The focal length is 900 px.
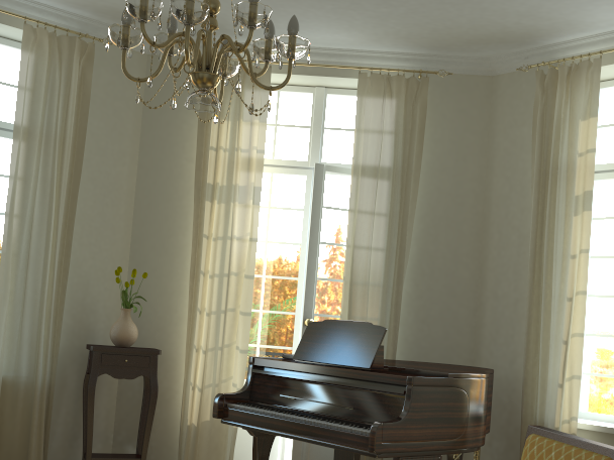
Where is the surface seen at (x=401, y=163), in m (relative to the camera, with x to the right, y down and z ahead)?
(0.74, -0.52, 7.02)

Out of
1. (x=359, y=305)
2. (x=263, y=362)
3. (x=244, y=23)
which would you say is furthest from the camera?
(x=359, y=305)

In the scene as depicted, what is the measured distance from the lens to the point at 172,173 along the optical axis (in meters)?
7.33

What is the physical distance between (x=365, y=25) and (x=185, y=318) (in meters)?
2.66

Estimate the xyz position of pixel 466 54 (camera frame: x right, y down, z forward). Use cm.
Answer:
(125, -137, 706)

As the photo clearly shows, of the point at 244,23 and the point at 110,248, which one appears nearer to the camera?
the point at 244,23

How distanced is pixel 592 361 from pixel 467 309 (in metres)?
1.05

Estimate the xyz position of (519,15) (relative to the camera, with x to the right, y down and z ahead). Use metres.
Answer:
(1.45, -1.46, 6.12)

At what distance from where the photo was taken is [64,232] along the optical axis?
6.80m

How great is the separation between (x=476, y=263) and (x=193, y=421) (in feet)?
8.28

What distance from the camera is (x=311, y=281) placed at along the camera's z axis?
712 centimetres

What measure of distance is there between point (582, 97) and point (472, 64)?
3.69 feet

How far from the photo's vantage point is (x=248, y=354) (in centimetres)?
742

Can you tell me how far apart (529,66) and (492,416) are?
265 cm

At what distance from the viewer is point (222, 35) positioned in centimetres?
326

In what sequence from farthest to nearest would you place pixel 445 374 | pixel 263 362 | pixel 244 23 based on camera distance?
pixel 263 362 > pixel 445 374 > pixel 244 23

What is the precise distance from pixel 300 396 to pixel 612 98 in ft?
10.8

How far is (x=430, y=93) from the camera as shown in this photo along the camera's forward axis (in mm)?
7205

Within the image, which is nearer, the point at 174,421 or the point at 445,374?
the point at 445,374

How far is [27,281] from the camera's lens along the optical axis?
6567 mm

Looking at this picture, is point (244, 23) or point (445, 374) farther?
point (445, 374)

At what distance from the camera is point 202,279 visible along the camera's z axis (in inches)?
277

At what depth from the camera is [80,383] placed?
22.9 ft
